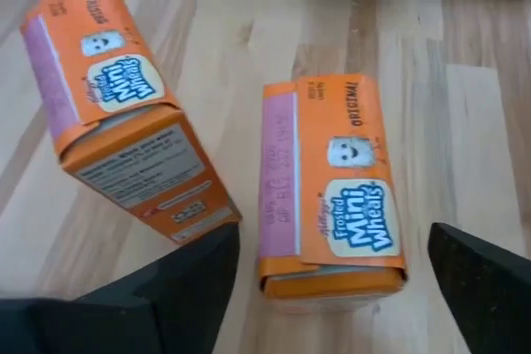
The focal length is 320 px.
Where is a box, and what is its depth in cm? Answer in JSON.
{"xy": [127, 146], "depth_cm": 10.7}
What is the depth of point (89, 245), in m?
0.21
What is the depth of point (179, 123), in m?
0.11
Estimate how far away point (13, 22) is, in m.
0.29
